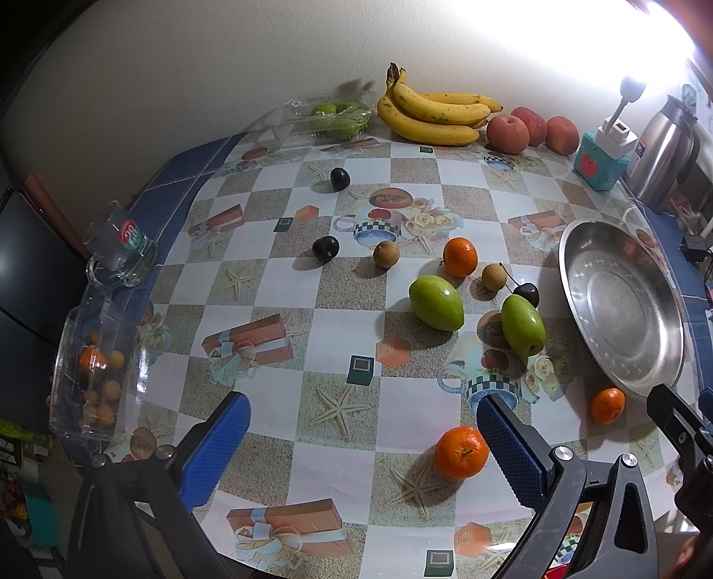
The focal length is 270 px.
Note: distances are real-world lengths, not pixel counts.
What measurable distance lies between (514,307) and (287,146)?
1.450 feet

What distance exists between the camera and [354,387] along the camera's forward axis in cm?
21.9

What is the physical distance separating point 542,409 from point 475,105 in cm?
43.5

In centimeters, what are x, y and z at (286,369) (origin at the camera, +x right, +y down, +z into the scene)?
(-6.6, 4.9, 23.3)

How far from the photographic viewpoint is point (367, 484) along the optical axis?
0.183 metres

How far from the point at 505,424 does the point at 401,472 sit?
0.134m

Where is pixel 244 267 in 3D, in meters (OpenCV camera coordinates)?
(-0.134, -0.053, 0.292)

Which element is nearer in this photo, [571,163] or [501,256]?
[501,256]

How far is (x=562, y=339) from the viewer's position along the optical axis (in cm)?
21.5

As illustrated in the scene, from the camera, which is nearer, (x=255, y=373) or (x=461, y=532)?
(x=461, y=532)

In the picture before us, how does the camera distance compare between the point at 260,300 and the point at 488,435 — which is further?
the point at 260,300

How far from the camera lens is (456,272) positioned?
9.59 inches

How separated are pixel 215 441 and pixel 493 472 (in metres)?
0.202

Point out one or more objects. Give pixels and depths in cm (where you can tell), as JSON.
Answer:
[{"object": "clear tub", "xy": [96, 374]}, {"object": "glass mug", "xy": [120, 247]}, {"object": "empty steel plate", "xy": [575, 241], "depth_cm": 24.2}]

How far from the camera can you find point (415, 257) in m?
0.273

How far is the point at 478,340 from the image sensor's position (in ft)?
0.743

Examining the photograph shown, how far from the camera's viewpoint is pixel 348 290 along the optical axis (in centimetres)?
26.3

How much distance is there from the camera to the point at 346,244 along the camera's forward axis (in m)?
0.289
